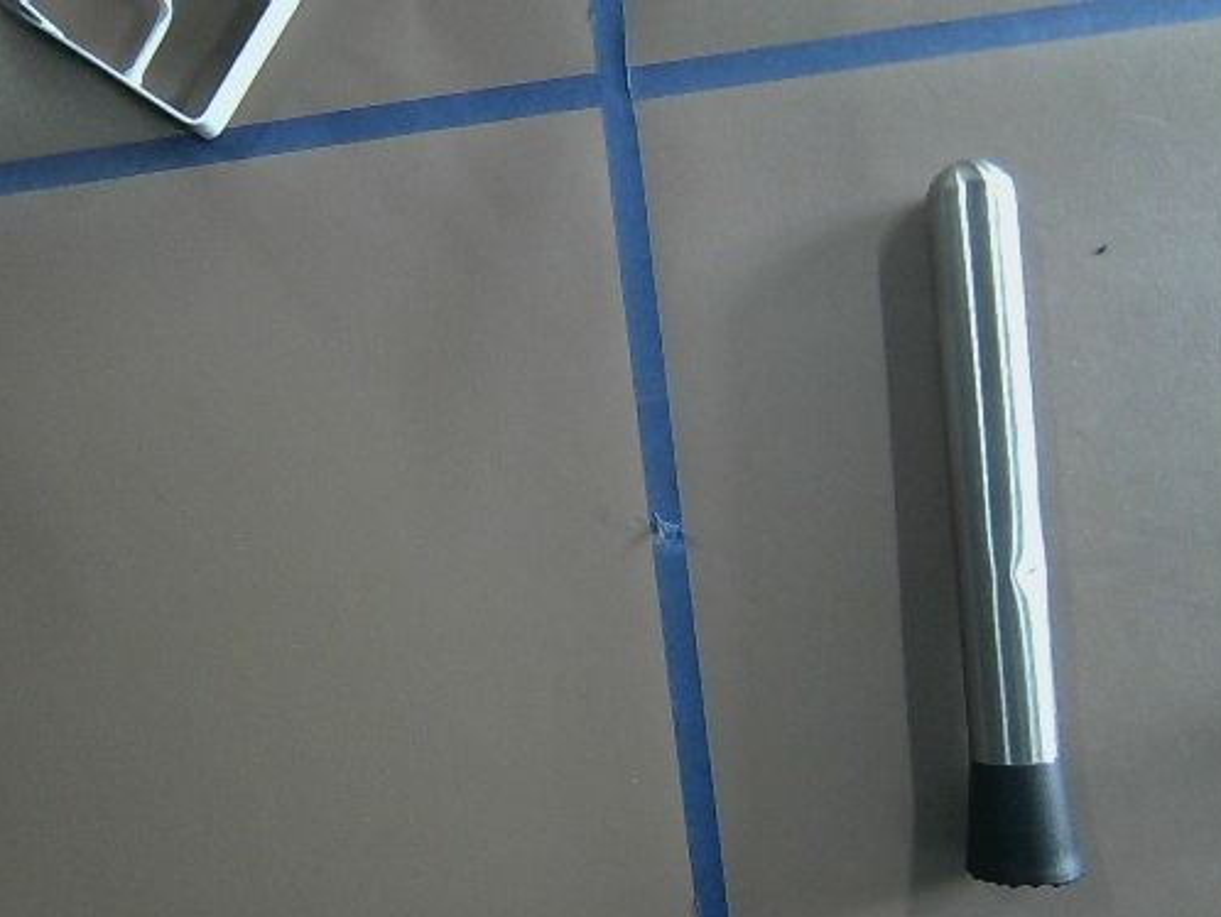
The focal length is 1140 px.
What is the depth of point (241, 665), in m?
0.36
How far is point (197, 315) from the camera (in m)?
0.35
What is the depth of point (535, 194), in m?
0.34
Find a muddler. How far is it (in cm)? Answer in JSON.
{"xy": [999, 516], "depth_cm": 32.7}
